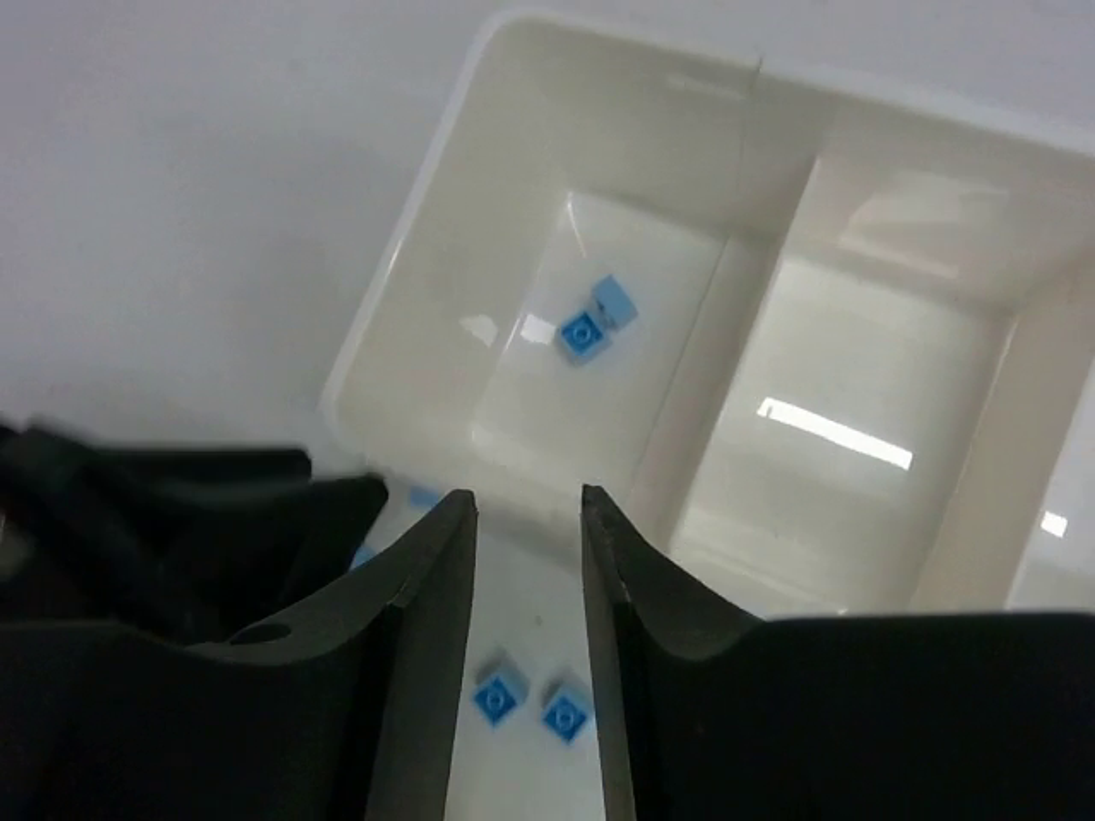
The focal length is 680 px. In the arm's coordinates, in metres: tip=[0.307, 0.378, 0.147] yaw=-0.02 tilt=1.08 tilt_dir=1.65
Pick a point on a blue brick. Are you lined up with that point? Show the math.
Blue brick: pixel (613, 303)
Going straight down, the gripper lands at: (596, 522)
Offset right in the image ≈ 0.011 m
Offset up in the image ≈ 0.080 m
Image right, in the arm's axes = (cos(yaw), sin(yaw)) = (cos(-0.02), sin(-0.02)) = (1.000, -0.020)
Image up, in the arm's axes = (-sin(yaw), cos(yaw)) = (0.020, 1.000)
Move = offset right * image right + offset up * image up = 0.011 * (1.000, -0.020) + 0.080 * (0.020, 1.000) = (0.013, 0.080) m
Goal = tip + move = (0.307, 0.378) + (0.013, 0.080) = (0.320, 0.458) m
Length of the move = sqrt(0.013^2 + 0.080^2) = 0.081 m
Lined up (within 0.02 m)? 0.081 >= 0.02, so no
